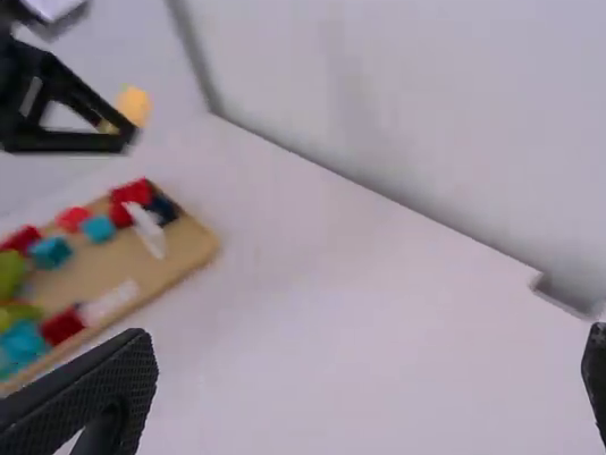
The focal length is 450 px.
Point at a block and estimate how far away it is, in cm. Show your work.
Position in the image: (51, 251)
Edges: (43, 240), (59, 266)
Size in pixels = √((59 − 43)² + (266 − 240)²) = 31 px
Physical size ≈ 3.9 cm
Depth = focal length × physical size / size in pixels = 450 × 3.9 / 31 = 56.6 cm
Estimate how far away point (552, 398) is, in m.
0.355
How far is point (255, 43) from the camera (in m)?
0.687
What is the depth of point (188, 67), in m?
0.851
